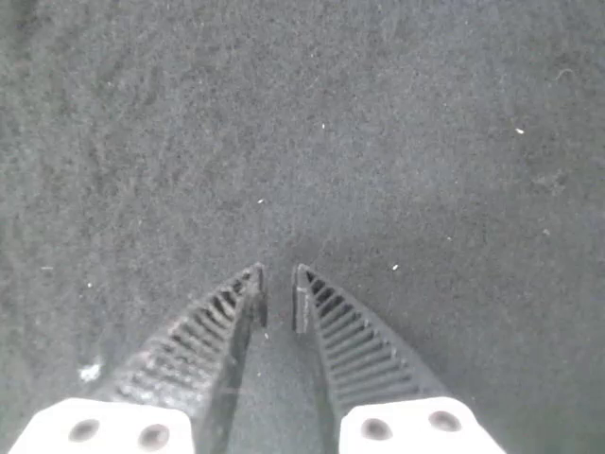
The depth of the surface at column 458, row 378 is fifteen centimetres.
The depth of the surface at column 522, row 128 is fifteen centimetres.
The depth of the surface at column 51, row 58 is sixteen centimetres.
